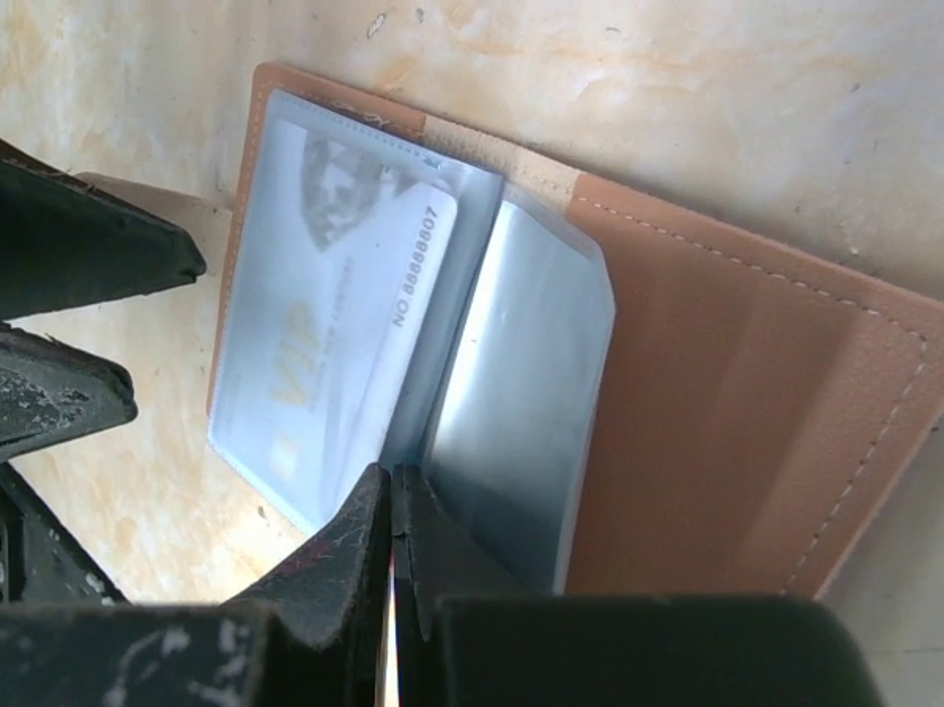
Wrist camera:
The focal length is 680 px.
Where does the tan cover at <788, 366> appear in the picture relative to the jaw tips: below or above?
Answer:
above
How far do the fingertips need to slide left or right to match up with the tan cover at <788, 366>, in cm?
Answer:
right by 5.8
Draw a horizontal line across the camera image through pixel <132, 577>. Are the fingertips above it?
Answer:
yes
